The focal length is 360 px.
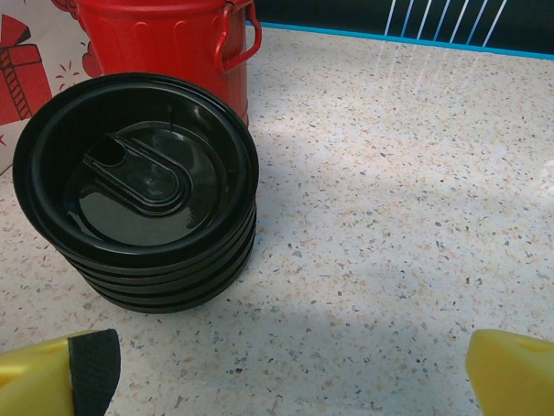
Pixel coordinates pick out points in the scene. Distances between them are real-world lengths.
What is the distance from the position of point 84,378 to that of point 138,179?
95mm

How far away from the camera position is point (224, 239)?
13.8cm

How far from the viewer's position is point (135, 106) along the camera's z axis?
0.168 metres

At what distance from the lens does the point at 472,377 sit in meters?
0.089

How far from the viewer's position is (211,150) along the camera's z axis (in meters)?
0.173

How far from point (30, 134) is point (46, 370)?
0.100m

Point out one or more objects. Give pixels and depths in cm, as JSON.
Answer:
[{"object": "red bucket", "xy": [163, 33], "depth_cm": 18.2}]

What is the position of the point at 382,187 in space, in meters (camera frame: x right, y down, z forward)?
(0.070, -0.014, 0.238)

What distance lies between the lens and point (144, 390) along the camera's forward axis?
153 mm

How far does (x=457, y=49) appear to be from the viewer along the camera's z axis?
37.4cm

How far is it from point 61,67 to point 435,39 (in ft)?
1.229

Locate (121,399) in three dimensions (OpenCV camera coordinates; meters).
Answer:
(-0.066, 0.082, 0.151)

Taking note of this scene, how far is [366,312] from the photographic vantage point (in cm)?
18.0

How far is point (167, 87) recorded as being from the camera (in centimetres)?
16.1

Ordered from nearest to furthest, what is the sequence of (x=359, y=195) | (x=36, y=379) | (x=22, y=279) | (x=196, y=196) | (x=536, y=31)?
(x=36, y=379) → (x=196, y=196) → (x=22, y=279) → (x=359, y=195) → (x=536, y=31)

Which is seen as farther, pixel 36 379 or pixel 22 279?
pixel 22 279

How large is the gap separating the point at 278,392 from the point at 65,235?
0.351 ft

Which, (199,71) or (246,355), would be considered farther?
(199,71)
